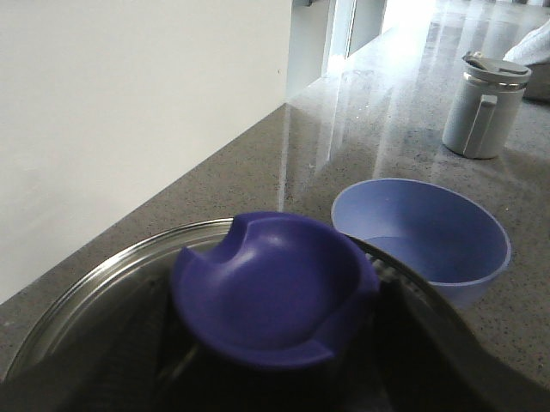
Operator: Figure out the distance from the fingertips to the blue bowl at (279, 296). Measure in centimeters.
Robot: 0.4 centimetres
